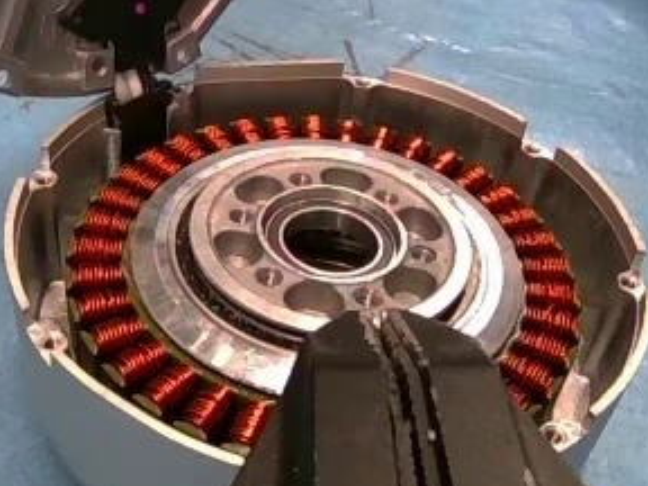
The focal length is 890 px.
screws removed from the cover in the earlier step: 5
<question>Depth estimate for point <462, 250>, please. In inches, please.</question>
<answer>Roughly 5.5 in.</answer>
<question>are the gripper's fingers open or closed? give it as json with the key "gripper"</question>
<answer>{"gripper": "closed"}</answer>
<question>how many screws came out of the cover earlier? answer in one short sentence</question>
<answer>5 screws were removed from the cover.</answer>
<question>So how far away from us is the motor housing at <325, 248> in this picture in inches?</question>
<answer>Around 5.7 in.</answer>
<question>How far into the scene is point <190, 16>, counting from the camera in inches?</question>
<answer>Somewhere near 6.3 in.</answer>
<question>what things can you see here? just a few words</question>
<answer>round metal housing, copper coils, metal ring, black gripper, blue surface</answer>
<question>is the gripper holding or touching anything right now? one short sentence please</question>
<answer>it doesn't look like it's holding anything, though its tips are right over the round metal part so i can't tell if they're touching it.</answer>
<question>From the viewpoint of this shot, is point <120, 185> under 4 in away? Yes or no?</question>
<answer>no</answer>
